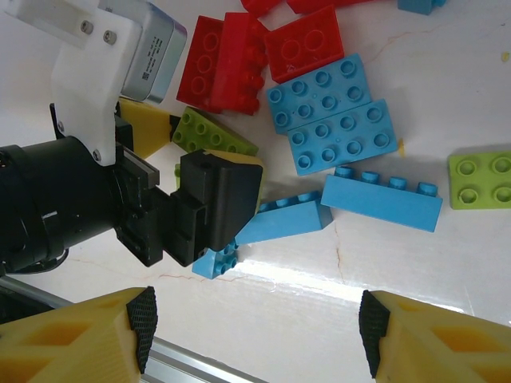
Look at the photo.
If objects in the photo were listed from top to bottom, which of the long blue brick at (336, 88) or the shorter blue brick at (389, 203) would come earlier? Format: JSON -> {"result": "the long blue brick"}
If a spotlight crossed the photo starting at the left edge, would it light the long blue brick at (336, 88) before or after lighting the centre? Format: JSON -> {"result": "after"}
If the small green brick at (480, 175) were pushed straight away from the long blue brick at (336, 88), which way would it move from the camera's view, right or left? Format: JSON -> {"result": "right"}
If the picture loses rows of pixels from its top, does the small green brick at (480, 175) outlast the long blue brick at (336, 88)? Format: JSON -> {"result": "yes"}
If this photo were printed on clear film and viewed from the front, would the small green brick at (480, 175) be on the left or right of the shorter blue brick at (389, 203)? Format: JSON -> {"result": "right"}
Which side of centre, right or left, is the only one the shorter blue brick at (389, 203) is absent from? Format: JSON -> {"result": "left"}
